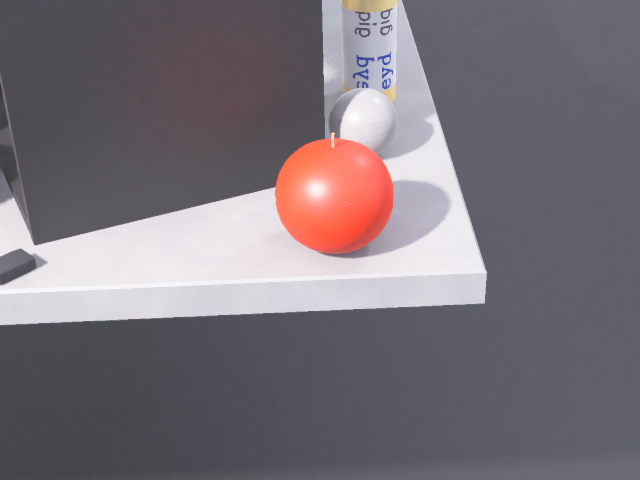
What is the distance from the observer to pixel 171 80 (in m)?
0.765

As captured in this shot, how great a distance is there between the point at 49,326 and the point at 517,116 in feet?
3.759

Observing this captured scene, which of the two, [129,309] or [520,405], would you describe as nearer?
[129,309]

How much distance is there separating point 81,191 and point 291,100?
0.171 metres

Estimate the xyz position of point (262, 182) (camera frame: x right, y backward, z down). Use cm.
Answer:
(-4.5, -84.0, -4.5)

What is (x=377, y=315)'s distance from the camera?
5.755ft

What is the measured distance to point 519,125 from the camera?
232.8 cm

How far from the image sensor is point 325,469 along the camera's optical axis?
145.9 centimetres

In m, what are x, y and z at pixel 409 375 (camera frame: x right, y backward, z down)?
(0.135, -1.623, 0.204)

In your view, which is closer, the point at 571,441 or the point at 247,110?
the point at 247,110

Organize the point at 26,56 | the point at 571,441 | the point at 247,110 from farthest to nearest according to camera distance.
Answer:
the point at 571,441 > the point at 247,110 > the point at 26,56

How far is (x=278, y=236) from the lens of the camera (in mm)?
785

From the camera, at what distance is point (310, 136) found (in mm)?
838

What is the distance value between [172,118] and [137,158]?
0.039 metres

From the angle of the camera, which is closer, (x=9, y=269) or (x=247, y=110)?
(x=9, y=269)

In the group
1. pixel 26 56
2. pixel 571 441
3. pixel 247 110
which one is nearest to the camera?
pixel 26 56

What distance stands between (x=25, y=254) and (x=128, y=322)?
101.3cm

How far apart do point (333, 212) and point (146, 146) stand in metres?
0.158

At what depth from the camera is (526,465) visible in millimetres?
1456

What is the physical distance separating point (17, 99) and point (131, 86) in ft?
0.258

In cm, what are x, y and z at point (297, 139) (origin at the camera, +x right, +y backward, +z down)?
(-1.7, -83.4, -7.8)

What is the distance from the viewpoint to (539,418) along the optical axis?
5.036 feet

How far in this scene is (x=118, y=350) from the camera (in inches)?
66.61
